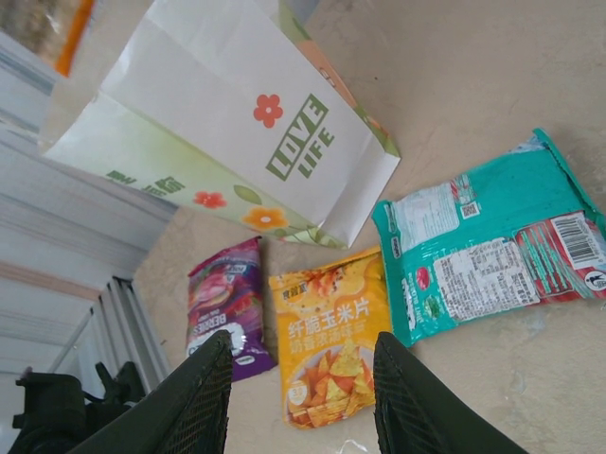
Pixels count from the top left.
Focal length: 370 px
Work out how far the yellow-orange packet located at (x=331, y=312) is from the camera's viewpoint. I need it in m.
0.346 m

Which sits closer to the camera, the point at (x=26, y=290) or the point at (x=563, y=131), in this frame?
the point at (x=563, y=131)

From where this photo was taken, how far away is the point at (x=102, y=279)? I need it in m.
0.709 m

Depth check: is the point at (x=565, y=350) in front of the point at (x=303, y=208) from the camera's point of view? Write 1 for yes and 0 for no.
1

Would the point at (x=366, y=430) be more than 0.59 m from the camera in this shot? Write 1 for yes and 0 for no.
0

